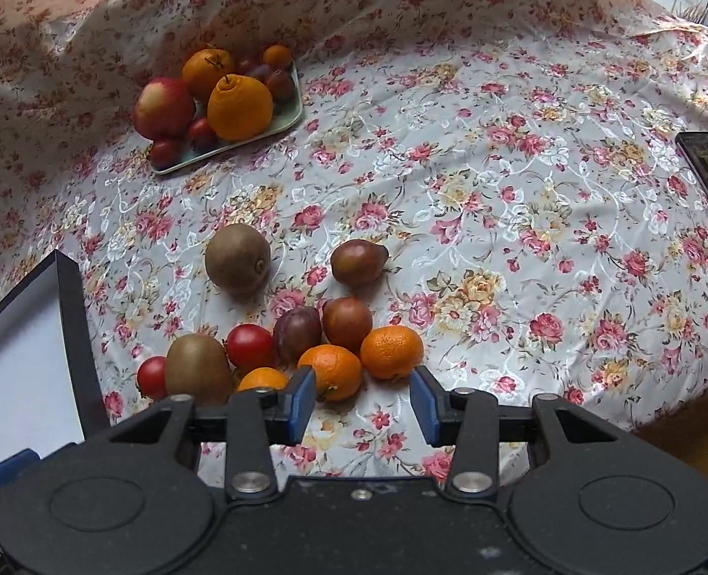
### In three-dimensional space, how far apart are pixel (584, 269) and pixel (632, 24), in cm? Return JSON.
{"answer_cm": 47.3}

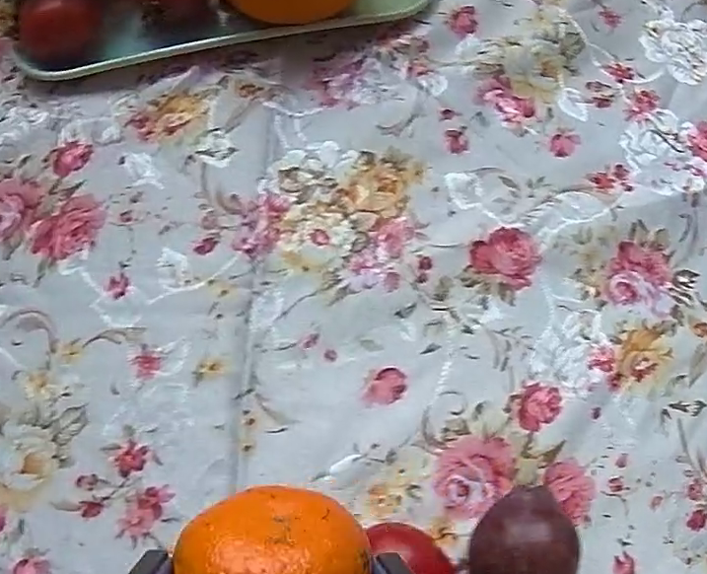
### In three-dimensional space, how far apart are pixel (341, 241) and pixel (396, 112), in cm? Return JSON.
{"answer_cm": 5.9}

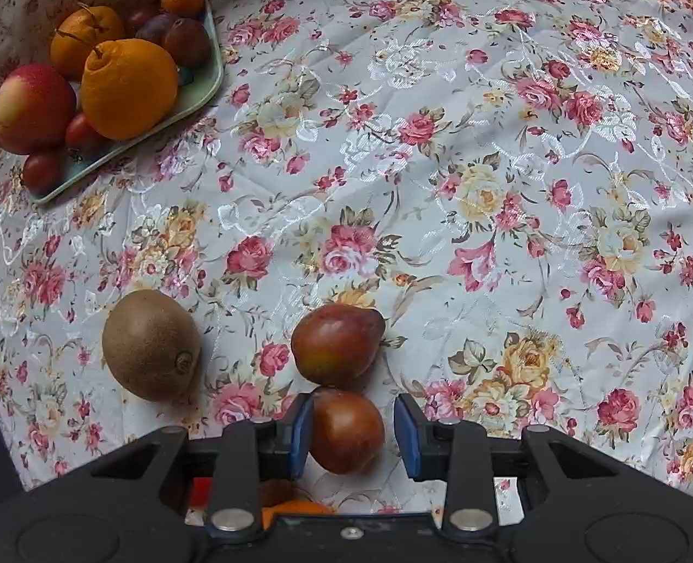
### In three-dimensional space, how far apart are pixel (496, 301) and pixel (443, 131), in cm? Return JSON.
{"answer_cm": 9.5}

